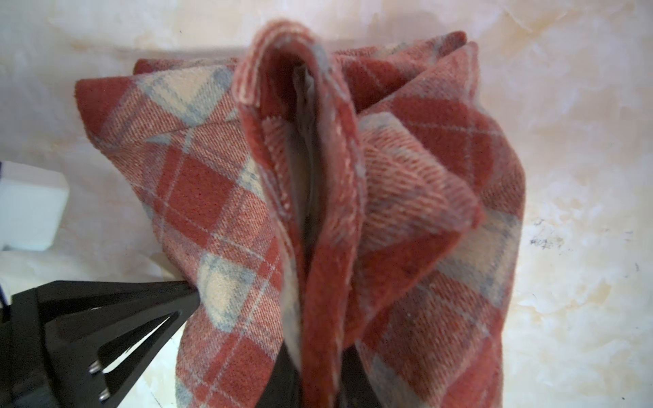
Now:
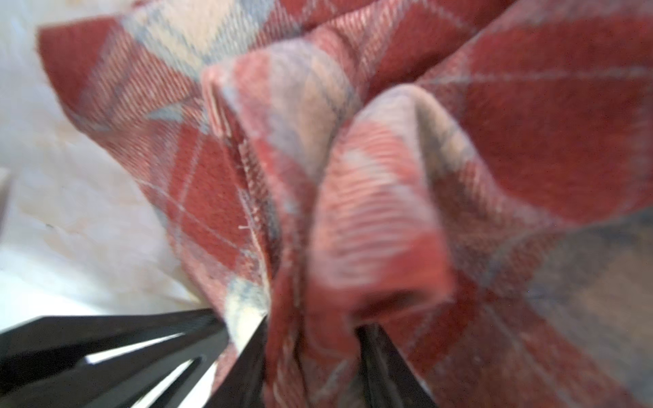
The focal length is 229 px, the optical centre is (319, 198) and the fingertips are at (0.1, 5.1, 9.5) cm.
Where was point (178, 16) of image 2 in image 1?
[173, 81]
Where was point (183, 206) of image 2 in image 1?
[168, 203]
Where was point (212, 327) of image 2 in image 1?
[187, 291]
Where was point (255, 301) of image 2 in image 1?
[220, 269]
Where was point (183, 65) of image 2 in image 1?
[174, 110]
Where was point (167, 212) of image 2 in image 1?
[154, 207]
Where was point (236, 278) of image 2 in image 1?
[207, 253]
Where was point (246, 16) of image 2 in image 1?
[216, 84]
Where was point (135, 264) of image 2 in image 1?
[116, 251]
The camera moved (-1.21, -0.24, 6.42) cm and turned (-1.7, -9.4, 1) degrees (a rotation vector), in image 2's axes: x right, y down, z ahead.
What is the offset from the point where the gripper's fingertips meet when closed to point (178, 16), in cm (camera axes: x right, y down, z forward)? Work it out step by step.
In image 1: (173, 81)
Lens distortion: small
With the camera's turn undone = (173, 81) rotated by (1.7, 9.4, -1) degrees = (218, 85)
Shift in y = 85 - 16 = 69 px
Pixels from centre = 85 - 198 = -113 px
Depth = (focal length · move down - pixels from centre · move ahead) / shift = (229 · (-0.24) - (-113) · 6.42) / 69 = (-54.96 - (-725.46)) / 69 = 670.5 / 69 = 9.7 cm
Right of the camera ≈ -6.0 cm
Down from the camera ≈ -7.2 cm
From the fingertips = (right, down, depth) - fingertips = (-6.0, -7.2, 9.7) - (0.1, 5.1, 9.5) = (-6.1, -12.3, 0.2) cm
Is that point where the fingertips would close? no
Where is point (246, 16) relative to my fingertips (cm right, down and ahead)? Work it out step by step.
In image 1: (216, 84)
Lens distortion: small
With the camera's turn undone = (216, 84) rotated by (1.7, 9.4, -1) degrees = (255, 84)
Shift in y = 84 - 16 = 68 px
Pixels from centre = 84 - 198 = -114 px
Depth = (focal length · move down - pixels from centre · move ahead) / shift = (229 · (-0.24) - (-114) · 6.42) / 68 = (-54.96 - (-731.88)) / 68 = 676.92 / 68 = 10.0 cm
Right of the camera ≈ -3.2 cm
Down from the camera ≈ -7.4 cm
From the fingertips = (right, down, depth) - fingertips = (-3.2, -7.4, 10.0) - (0.1, 5.1, 9.5) = (-3.3, -12.5, 0.5) cm
Is that point where the fingertips would close? no
